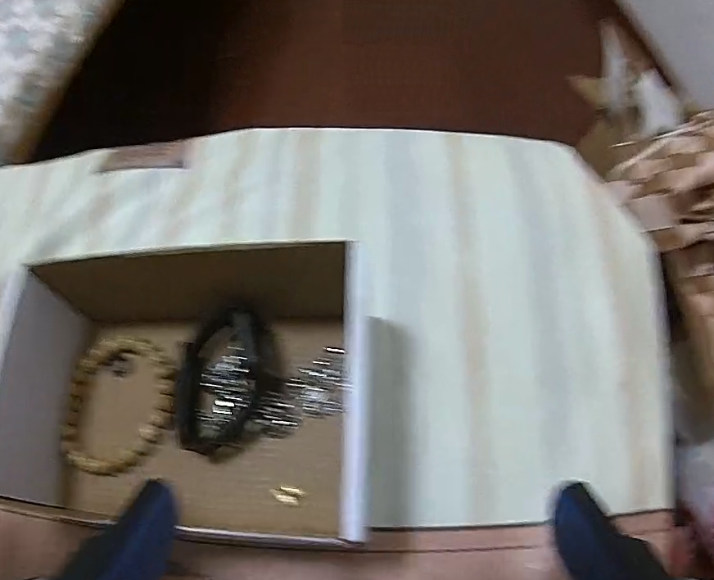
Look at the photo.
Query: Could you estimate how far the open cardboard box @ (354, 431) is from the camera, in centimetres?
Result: Roughly 17.5cm from the viewpoint.
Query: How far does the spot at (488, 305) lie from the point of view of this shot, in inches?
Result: Around 10.7in.
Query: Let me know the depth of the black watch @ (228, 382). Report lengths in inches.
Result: I'd estimate 10.1in.
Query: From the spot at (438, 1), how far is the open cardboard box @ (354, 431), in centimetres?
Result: The distance is about 137.5cm.
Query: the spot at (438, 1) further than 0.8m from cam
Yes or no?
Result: yes
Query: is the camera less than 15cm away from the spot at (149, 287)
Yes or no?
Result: no
